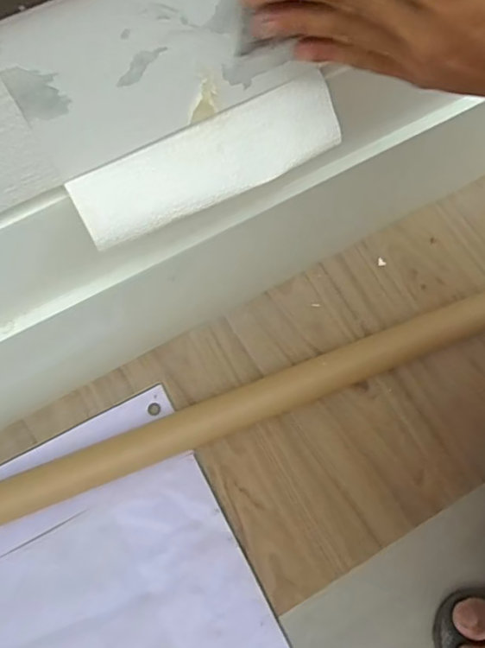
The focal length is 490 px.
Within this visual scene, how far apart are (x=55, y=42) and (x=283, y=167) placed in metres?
0.15

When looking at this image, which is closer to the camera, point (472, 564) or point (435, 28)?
point (435, 28)

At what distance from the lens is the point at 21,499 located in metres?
0.47

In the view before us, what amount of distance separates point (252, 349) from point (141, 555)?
0.778 ft

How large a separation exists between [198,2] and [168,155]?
3.50 inches

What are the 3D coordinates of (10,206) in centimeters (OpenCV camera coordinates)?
(-12.8, -6.4, 27.0)

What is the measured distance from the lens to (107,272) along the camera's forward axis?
38.1 centimetres

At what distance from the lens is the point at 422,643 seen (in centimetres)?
46.1

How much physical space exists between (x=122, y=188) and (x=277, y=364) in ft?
0.99

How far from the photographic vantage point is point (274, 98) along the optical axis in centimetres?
30.1

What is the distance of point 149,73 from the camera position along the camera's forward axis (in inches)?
9.60

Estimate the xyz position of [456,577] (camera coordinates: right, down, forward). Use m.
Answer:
(0.211, 0.249, 0.482)

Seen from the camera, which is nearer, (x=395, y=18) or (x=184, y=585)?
(x=395, y=18)

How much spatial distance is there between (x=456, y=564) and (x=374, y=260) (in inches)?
13.14

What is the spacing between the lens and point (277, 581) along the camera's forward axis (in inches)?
18.65

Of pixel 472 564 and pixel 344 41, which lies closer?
pixel 344 41

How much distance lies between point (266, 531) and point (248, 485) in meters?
0.05

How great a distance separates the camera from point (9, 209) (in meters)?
0.27

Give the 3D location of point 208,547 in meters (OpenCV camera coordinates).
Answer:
(-0.034, 0.220, 0.484)

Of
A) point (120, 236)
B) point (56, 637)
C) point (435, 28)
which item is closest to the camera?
point (435, 28)

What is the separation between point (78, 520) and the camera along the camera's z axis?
492 millimetres

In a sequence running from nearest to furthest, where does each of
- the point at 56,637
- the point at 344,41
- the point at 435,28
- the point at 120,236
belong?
the point at 435,28 → the point at 344,41 → the point at 120,236 → the point at 56,637

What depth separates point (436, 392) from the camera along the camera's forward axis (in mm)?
535
